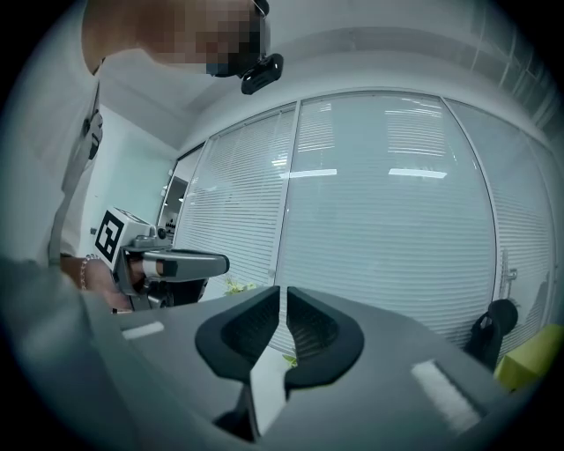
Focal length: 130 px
Operator: Give the depth of the surface at (171, 277) relative to the camera. Give it in centimeters.
Robot: 11.5
Operator: Which one is more in the foreground, the surface at (375, 195) or the surface at (354, 153)?
Robot: surface at (375, 195)
Operator: Please verify whether the lens is less than 50 centimeters from the surface at (207, 167). True or false?
Robot: False.
Operator: Please verify whether the lens is less than 100 centimeters from the surface at (296, 249). True or false?
Robot: True.
Operator: How far back from the lens is the surface at (188, 114), in centimeters?
Robot: 176.2
Operator: How far from the surface at (188, 114) is the surface at (207, 167), in centimeters?
Robot: 195.9
Operator: Work out how far the surface at (204, 116) is from the camera's viewpoint. Give it in centimeters.
Robot: 170.7
